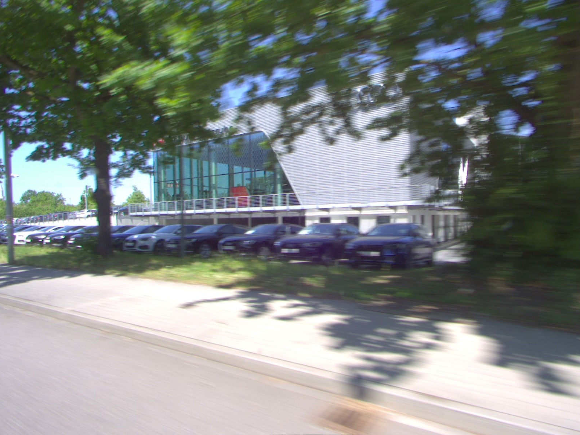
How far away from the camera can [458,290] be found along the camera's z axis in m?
5.63

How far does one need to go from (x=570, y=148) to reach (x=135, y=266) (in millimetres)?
10041

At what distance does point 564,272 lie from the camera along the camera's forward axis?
5.00 meters

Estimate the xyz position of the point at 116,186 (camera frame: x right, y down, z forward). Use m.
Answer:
(-5.90, -1.01, 12.54)

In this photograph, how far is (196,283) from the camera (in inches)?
309

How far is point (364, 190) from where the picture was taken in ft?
86.8

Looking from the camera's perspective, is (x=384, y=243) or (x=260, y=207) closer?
(x=384, y=243)

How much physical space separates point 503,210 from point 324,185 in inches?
906

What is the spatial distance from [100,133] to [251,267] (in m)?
5.80

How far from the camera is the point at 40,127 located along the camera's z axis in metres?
13.2

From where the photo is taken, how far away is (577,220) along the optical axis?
15.7 feet

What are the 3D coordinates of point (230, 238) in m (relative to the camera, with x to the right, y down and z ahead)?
(-2.15, 0.73, 13.11)

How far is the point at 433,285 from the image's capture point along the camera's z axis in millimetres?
5896

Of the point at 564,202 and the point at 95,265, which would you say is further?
the point at 95,265

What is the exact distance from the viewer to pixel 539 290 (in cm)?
496

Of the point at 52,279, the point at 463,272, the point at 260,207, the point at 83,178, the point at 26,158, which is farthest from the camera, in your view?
the point at 260,207

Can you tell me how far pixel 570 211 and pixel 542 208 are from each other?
1.17ft

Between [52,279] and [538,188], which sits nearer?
[538,188]

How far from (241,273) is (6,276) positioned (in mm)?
6642

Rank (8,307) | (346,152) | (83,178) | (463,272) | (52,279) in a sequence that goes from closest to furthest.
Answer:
(463,272)
(8,307)
(52,279)
(83,178)
(346,152)

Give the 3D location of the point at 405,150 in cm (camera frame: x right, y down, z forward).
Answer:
(808, -454, 2458)

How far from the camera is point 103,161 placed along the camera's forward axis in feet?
40.1

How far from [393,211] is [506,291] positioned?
20701 mm
